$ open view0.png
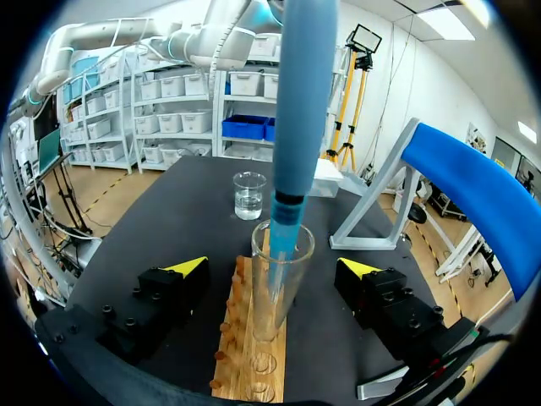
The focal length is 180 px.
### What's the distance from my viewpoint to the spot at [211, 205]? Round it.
The depth is 16 inches.

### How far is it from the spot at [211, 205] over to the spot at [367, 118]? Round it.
About 93 inches, straight-line.

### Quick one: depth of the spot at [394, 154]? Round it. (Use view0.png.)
Roughly 9 inches.

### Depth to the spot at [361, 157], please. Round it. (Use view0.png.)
Somewhere near 90 inches.

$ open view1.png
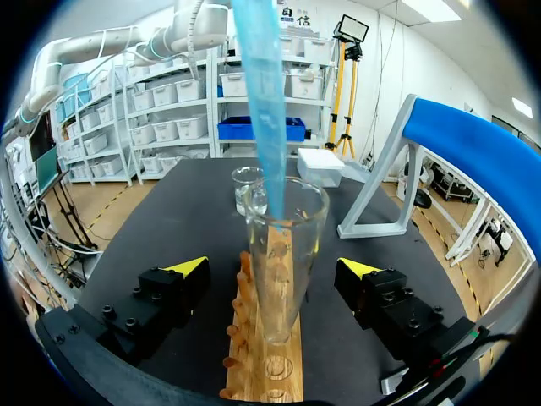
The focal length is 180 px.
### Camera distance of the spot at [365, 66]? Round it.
Somewhere near 64 inches.

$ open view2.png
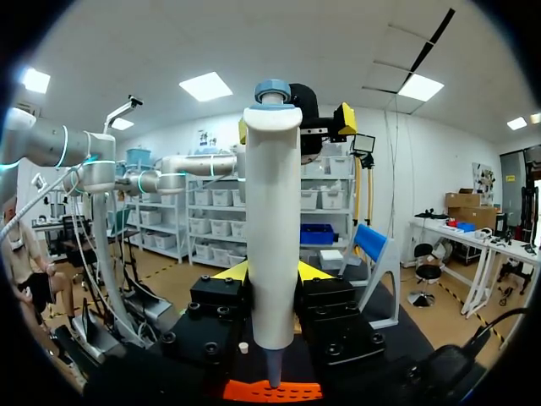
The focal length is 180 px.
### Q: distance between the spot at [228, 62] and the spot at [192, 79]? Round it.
The distance is about 23 inches.

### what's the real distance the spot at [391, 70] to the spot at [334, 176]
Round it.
About 63 inches, straight-line.

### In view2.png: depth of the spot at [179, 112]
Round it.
Depth: 106 inches.

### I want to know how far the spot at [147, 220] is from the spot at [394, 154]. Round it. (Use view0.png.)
Around 19 inches.

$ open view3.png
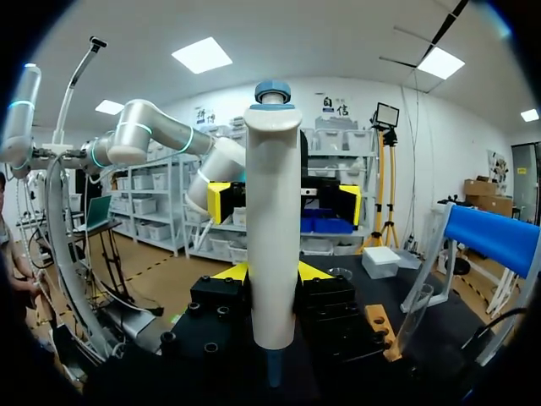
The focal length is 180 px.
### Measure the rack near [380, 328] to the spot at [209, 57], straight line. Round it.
Close to 100 inches.

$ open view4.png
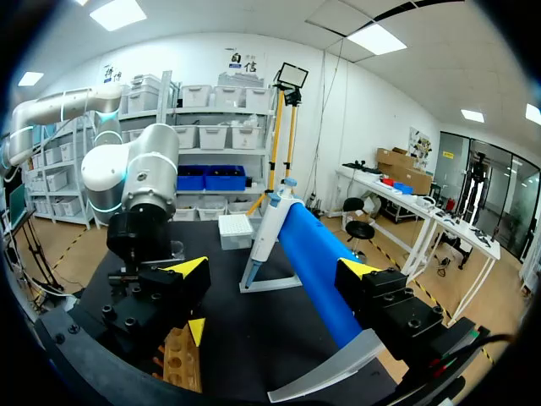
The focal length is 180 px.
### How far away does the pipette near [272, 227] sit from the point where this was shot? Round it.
I'd say 10 inches.

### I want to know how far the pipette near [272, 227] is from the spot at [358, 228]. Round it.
It's about 65 inches.

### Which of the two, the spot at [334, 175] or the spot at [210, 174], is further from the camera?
It would be the spot at [334, 175].

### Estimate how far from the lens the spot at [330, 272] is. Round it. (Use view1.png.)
Estimated at 10 inches.

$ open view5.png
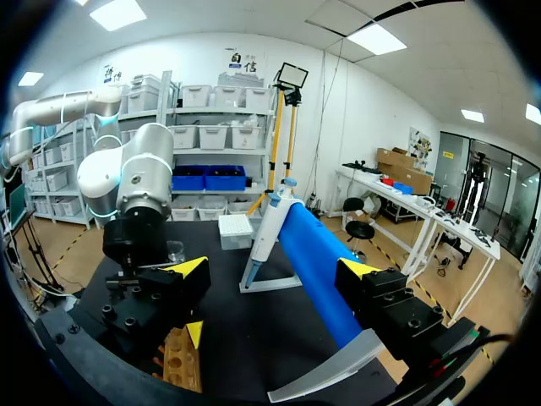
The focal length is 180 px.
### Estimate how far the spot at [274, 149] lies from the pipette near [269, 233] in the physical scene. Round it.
~60 inches

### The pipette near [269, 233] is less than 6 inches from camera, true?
No

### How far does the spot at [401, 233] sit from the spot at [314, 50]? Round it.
I'd say 123 inches.

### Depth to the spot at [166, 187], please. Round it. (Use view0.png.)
Maybe 17 inches.

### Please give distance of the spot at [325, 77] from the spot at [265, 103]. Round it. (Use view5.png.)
53 inches

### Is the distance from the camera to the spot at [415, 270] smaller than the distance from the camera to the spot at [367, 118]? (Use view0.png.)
Yes

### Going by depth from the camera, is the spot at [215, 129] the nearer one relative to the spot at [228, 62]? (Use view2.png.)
No

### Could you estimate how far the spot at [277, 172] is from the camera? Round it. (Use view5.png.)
Depth: 95 inches.

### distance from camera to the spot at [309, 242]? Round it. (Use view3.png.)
82 inches, roughly.

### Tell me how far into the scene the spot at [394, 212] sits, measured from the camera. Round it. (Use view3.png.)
Its depth is about 82 inches.

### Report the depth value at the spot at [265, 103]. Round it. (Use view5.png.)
Depth: 64 inches.

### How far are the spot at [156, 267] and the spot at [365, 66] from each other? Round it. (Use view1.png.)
105 inches or so.

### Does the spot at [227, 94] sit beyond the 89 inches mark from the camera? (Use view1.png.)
No

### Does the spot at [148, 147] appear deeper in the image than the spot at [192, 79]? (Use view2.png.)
Yes

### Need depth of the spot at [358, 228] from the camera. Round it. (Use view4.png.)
That's 65 inches.

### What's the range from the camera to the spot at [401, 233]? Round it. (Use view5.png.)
Depth: 88 inches.

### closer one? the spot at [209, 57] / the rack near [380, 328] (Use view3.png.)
The rack near [380, 328] is closer to the camera.

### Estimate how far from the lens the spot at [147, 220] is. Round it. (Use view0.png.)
Around 12 inches.

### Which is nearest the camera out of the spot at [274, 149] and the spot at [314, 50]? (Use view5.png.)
The nearer one is the spot at [274, 149].

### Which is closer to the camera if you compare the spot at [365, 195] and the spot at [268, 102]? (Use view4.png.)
The spot at [268, 102] is nearer the lens.

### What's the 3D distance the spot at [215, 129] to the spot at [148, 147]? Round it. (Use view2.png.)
I get 76 inches.

